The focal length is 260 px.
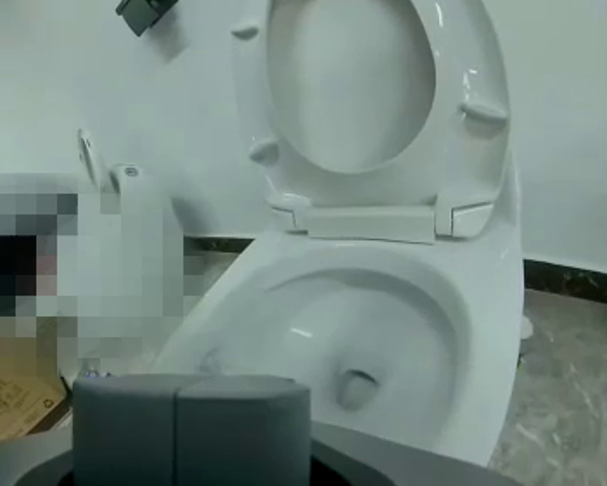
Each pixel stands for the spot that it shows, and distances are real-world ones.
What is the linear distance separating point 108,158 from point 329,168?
1.457 meters

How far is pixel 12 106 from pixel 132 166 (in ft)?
3.437

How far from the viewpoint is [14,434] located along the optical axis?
367 millimetres

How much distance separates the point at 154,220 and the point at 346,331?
2.661 feet

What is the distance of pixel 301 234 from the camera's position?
0.432m

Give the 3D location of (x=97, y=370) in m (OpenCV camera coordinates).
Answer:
(-0.789, 0.502, 0.727)

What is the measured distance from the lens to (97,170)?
74.0cm

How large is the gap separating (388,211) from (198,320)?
279 mm

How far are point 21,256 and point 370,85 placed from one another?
1.420 ft

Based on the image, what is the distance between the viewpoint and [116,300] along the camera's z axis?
0.797 meters

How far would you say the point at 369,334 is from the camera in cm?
43.7

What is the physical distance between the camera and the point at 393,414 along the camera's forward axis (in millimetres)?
352

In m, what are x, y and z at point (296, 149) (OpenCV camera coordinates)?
(-0.006, -0.129, 0.367)

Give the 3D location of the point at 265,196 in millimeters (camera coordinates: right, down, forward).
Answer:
(-60, -78, 435)

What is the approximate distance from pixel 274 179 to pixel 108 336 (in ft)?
3.144

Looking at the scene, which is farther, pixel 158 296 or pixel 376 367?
pixel 158 296

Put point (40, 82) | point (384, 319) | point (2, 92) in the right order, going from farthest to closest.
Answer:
point (40, 82) → point (2, 92) → point (384, 319)

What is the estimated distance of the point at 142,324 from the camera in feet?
2.952

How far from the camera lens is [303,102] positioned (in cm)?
39.9

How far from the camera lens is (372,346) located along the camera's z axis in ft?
1.427

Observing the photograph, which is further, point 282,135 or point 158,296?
point 158,296

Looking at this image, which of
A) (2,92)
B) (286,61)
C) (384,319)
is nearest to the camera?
(286,61)

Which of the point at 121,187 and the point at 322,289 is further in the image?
the point at 121,187
